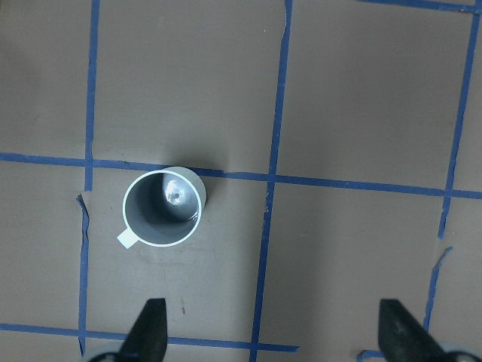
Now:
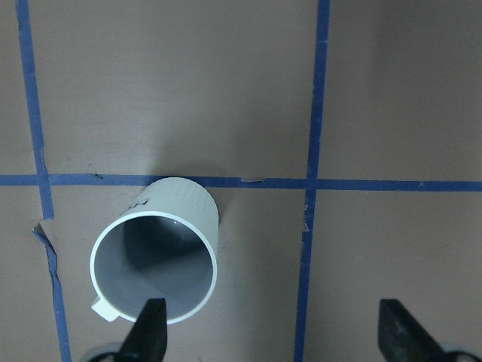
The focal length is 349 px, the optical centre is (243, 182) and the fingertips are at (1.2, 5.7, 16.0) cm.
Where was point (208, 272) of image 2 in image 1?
[194, 232]
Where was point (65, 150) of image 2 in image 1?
[107, 143]
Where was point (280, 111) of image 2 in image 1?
[252, 127]
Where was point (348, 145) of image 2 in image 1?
[297, 152]
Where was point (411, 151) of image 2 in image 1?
[339, 159]
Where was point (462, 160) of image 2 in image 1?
[374, 168]
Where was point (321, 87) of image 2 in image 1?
[280, 113]
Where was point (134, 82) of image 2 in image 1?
[158, 102]
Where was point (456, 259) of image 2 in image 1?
[373, 240]
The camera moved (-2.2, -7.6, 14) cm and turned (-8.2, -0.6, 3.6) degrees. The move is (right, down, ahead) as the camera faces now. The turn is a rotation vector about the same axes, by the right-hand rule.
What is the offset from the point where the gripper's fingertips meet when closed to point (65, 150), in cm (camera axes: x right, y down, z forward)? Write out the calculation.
Same point in image 1: (107, 143)
Lens distortion: small
Without the rotation = (107, 143) rotated by (8.2, 0.6, -3.6) degrees = (104, 100)
Parallax in y = 100 - 150 = -50 px
Pixels from centre = 100 - 182 = -82 px
Depth = (focal length * move down - pixels from centre * move ahead) / parallax = (349 * (-7.6) - (-82) * 14) / (-50) = (-2652.4 - (-1148)) / (-50) = -1504.4 / (-50) = 30.1 cm
Right of the camera = (x - centre x) * depth / focal length = (65 - 243) * 30.1 / 349 = -15.4 cm
Down from the camera = (y - centre y) * depth / focal length = (150 - 182) * 30.1 / 349 = -2.8 cm
From the fingertips = (right, down, depth) - fingertips = (-15.4, -2.8, 30.1) - (1.2, 5.7, 16.0) = (-16.6, -8.5, 14.1) cm
Between the fingers? no
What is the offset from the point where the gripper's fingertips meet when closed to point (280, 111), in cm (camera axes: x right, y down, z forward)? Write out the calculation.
Same point in image 1: (252, 127)
Lens distortion: small
Without the rotation = (252, 127) rotated by (8.2, 0.6, -3.6) degrees = (251, 74)
Parallax in y = 74 - 111 = -37 px
Pixels from centre = 74 - 182 = -108 px
Depth = (focal length * move down - pixels from centre * move ahead) / parallax = (349 * (-7.6) - (-108) * 14) / (-37) = (-2652.4 - (-1512)) / (-37) = -1140.4 / (-37) = 30.8 cm
Right of the camera = (x - centre x) * depth / focal length = (280 - 243) * 30.8 / 349 = 3.3 cm
Down from the camera = (y - centre y) * depth / focal length = (111 - 182) * 30.8 / 349 = -6.3 cm
From the fingertips = (right, down, depth) - fingertips = (3.3, -6.3, 30.8) - (1.2, 5.7, 16.0) = (2.1, -12.0, 14.8) cm
Between the fingers? no
